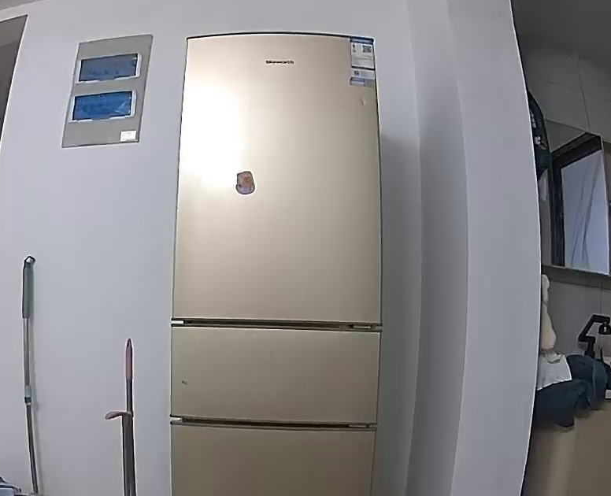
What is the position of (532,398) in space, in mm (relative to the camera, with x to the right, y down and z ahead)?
(674, 400, 1254)

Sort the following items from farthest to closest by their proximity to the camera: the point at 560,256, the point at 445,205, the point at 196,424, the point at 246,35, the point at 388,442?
the point at 560,256 > the point at 388,442 > the point at 445,205 > the point at 246,35 > the point at 196,424

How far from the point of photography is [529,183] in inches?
53.33

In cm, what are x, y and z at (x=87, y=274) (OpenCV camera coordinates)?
(-80.8, 7.4, 168.5)

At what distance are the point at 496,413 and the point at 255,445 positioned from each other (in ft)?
2.26

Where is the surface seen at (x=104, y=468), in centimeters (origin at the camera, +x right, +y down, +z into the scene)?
(-75.5, 80.6, 156.5)

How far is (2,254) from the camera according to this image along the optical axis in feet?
5.53

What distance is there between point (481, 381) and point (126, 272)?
4.139 ft

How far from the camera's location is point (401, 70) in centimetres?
188.7

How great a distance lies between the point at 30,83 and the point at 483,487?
231.4cm

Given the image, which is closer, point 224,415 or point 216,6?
point 224,415

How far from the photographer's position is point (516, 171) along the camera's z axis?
1.36m

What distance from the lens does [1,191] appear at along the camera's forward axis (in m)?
1.73

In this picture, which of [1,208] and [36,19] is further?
[36,19]

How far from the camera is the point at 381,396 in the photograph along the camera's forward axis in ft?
5.49

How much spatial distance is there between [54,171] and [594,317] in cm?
213.8

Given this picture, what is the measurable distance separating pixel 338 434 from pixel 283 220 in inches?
21.88

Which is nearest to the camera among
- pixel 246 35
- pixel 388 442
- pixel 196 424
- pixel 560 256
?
pixel 196 424

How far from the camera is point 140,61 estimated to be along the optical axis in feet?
6.01

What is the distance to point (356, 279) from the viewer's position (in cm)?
120.4

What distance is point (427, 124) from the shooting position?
1.74 metres

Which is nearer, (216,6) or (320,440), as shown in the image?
(320,440)

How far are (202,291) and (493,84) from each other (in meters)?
1.09
